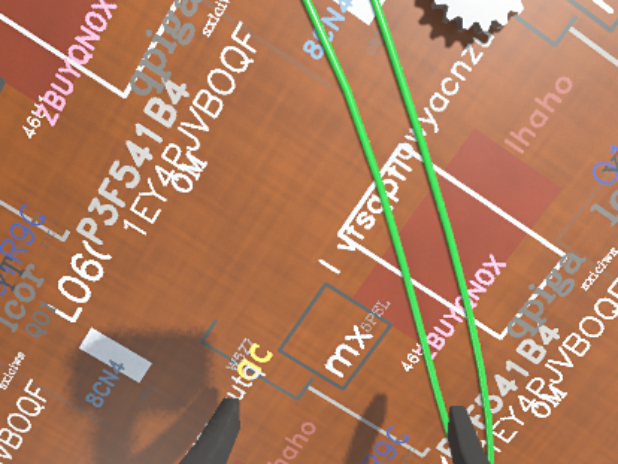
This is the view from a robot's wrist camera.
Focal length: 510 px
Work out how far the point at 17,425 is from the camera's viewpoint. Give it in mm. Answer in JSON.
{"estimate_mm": 285}
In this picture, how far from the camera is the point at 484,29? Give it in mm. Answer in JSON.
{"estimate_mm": 184}
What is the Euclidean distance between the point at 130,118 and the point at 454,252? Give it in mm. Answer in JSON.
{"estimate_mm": 154}
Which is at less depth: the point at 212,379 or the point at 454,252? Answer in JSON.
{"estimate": "point at 454,252"}
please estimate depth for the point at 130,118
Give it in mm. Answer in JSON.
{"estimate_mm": 229}
